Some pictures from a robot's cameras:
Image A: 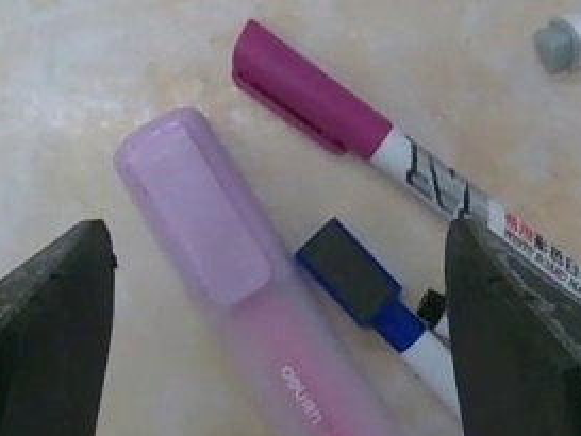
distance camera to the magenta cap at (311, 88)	21.2 centimeters
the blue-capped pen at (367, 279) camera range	20.8 centimeters
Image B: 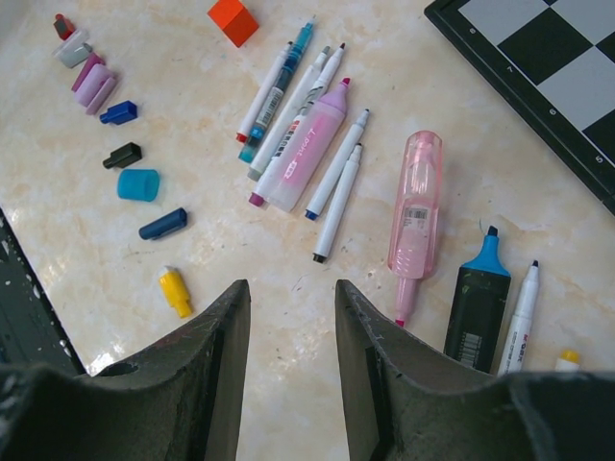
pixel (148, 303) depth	32.3 centimeters
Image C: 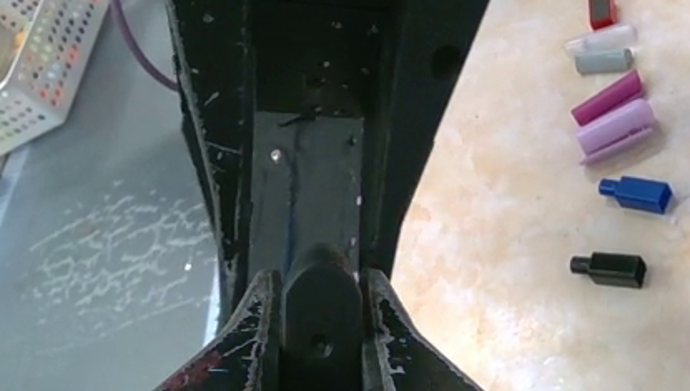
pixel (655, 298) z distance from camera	33.3 centimeters
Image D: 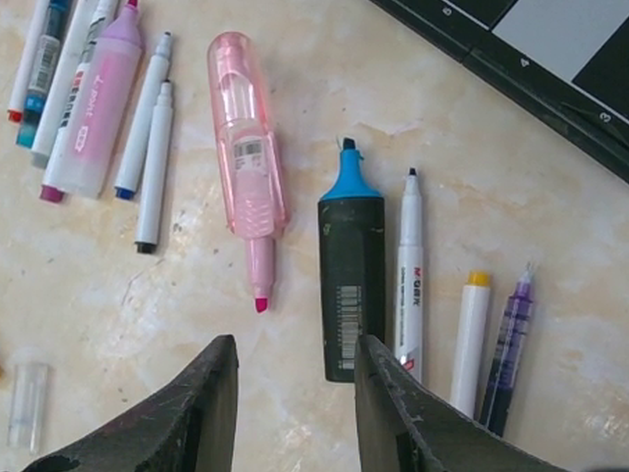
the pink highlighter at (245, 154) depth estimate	26.1 centimeters
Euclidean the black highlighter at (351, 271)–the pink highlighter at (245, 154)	7.0 centimeters
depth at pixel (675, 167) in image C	36.3 centimeters
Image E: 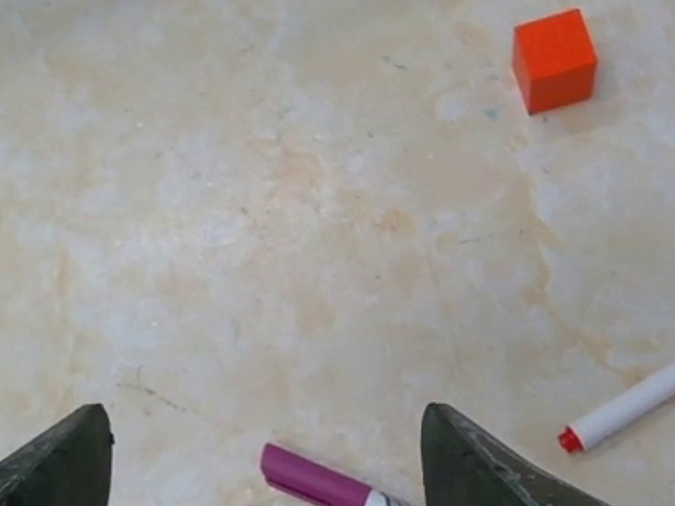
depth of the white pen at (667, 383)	26.1 centimeters
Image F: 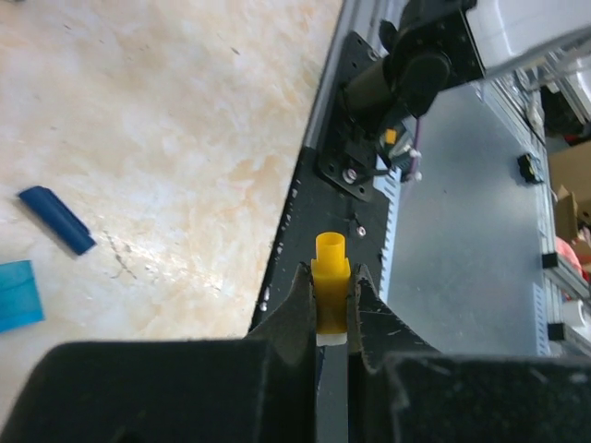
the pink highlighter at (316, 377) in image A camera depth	20.6 centimeters
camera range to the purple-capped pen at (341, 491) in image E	26.4 centimeters
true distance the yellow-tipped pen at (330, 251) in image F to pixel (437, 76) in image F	24.1 centimeters
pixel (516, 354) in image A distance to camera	10.4 centimeters
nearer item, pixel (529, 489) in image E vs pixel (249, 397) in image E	pixel (529, 489) in image E
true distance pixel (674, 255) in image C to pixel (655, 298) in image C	2.3 centimeters
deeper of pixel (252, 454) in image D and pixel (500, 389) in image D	pixel (252, 454) in image D
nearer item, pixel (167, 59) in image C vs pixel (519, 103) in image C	pixel (519, 103) in image C
